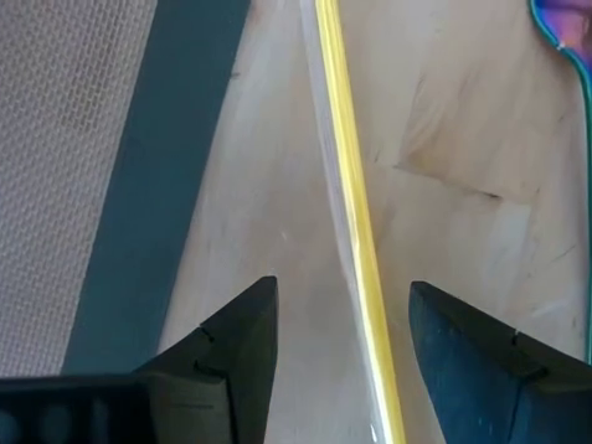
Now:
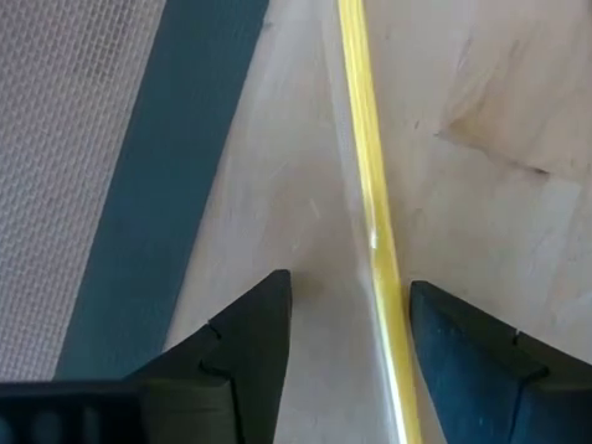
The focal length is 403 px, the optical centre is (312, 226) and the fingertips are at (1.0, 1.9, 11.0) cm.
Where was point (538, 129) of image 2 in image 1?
[489, 158]
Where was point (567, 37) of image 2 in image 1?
[513, 72]
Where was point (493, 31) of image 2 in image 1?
[444, 71]
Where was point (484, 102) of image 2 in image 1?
[438, 135]
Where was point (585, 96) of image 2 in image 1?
[531, 124]
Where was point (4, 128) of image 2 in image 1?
[0, 177]
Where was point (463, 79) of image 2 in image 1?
[418, 115]
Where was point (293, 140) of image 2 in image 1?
[265, 175]
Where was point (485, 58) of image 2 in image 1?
[438, 95]
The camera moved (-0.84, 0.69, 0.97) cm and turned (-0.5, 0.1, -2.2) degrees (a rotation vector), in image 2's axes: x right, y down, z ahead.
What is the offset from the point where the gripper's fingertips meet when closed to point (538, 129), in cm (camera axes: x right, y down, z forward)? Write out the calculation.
Same point in image 1: (489, 158)
Lens distortion: small
Corrected for the turn = (489, 158) rotated by (0.5, -0.1, 2.2) degrees = (491, 161)
Disparity in x = 491 - 538 = -47 px
Pixels from centre = 491 - 312 = 179 px
Depth = (focal length · move right - pixels from centre · move ahead) / disparity = (403 · (-0.84) - 179 · 0.97) / (-47) = (-338.52 - 173.63) / (-47) = -512.15 / (-47) = 10.9 cm
Right of the camera = (x - centre x) · depth / focal length = (538 - 312) · 10.9 / 403 = 6.1 cm
Down from the camera = (y - centre y) · depth / focal length = (129 - 226) · 10.9 / 403 = -2.6 cm
Offset = (right, down, depth) - fingertips = (6.1, -2.6, 10.9) - (1.0, 1.9, 11.0) = (5.1, -4.5, -0.1) cm
Would closing now pinch that exact spot? no
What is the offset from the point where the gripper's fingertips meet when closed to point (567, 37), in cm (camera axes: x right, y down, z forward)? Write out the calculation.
Same point in image 1: (513, 72)
Lens distortion: small
Corrected for the turn = (513, 72) rotated by (0.5, -0.1, 2.2) degrees = (519, 76)
Disparity in x = 519 - 567 = -48 px
Pixels from centre = 519 - 312 = 207 px
Depth = (focal length · move right - pixels from centre · move ahead) / disparity = (403 · (-0.84) - 207 · 0.97) / (-48) = (-338.52 - 200.79) / (-48) = -539.31 / (-48) = 11.2 cm
Right of the camera = (x - centre x) · depth / focal length = (567 - 312) · 11.2 / 403 = 7.1 cm
Down from the camera = (y - centre y) · depth / focal length = (37 - 226) · 11.2 / 403 = -5.3 cm
Offset = (right, down, depth) - fingertips = (7.1, -5.3, 11.2) - (1.0, 1.9, 11.0) = (6.1, -7.2, 0.2) cm
Would closing now pinch that exact spot? no
